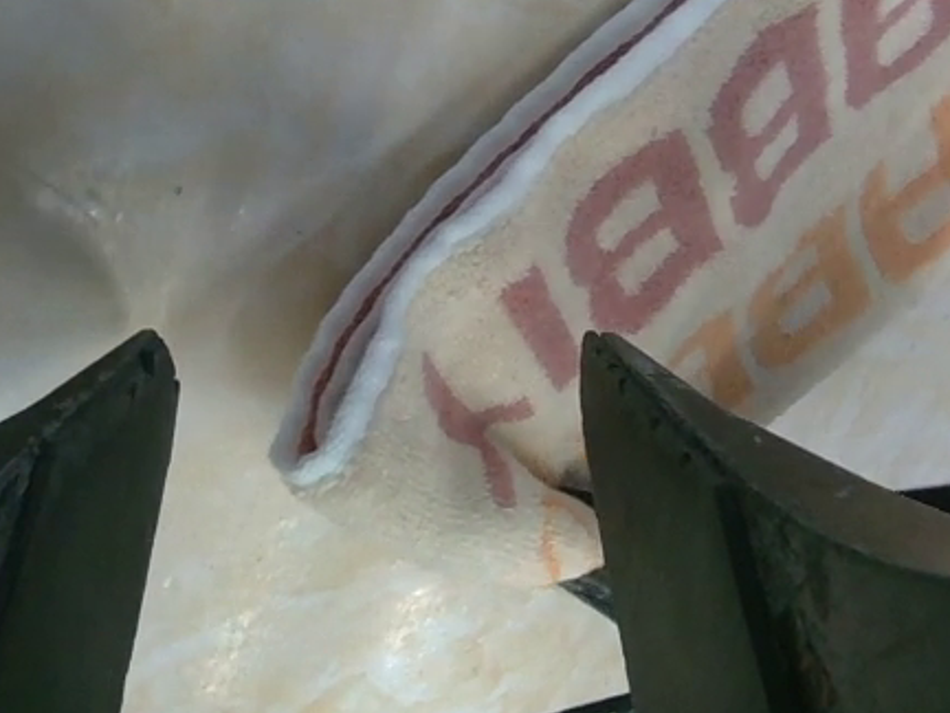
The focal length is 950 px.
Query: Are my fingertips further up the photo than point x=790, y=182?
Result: No.
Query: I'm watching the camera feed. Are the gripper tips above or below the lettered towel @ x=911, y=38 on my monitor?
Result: The gripper tips appear below the lettered towel @ x=911, y=38 in the camera image.
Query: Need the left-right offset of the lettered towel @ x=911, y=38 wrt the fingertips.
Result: It's 12.7 cm to the right.
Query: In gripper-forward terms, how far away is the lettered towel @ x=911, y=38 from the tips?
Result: I'd say 9.8 cm.
